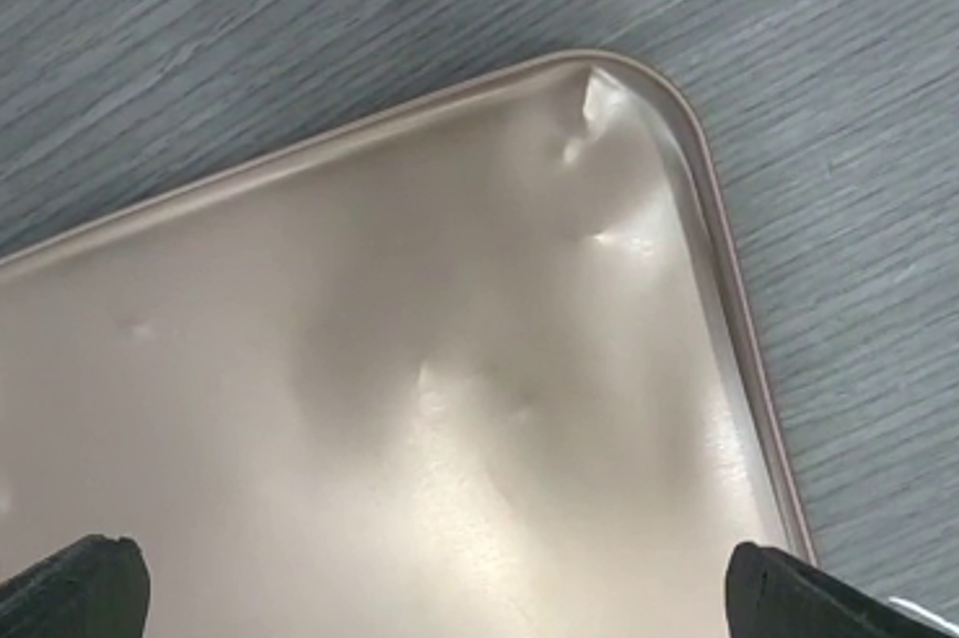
### Is the pointing axis of your fingers within 5 cm of the tray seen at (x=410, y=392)?
yep

### How much farther forward along the gripper's pointing direction is the tray than the fingertips? I need it in centimetres. Roughly is fine. Digits only.
6

